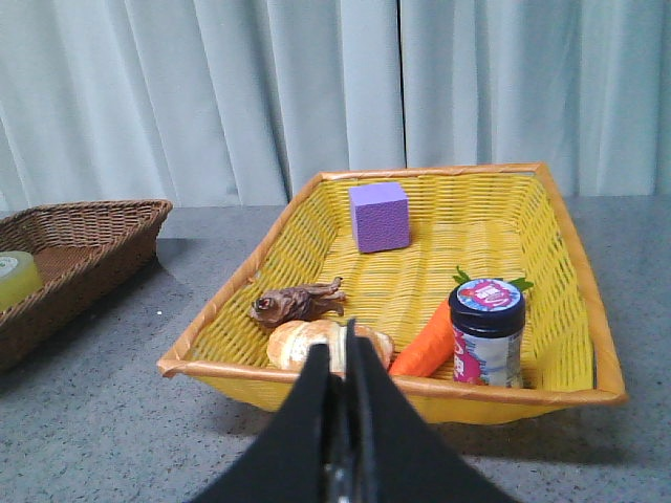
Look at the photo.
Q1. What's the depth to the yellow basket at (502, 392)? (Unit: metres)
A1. around 0.296 m

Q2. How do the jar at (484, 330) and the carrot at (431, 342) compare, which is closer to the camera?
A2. the jar

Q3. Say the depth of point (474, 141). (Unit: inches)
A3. around 29.2 in

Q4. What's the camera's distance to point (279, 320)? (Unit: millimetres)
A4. around 427 mm

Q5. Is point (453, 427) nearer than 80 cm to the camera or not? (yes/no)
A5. yes

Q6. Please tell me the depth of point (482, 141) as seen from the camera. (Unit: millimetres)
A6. around 748 mm

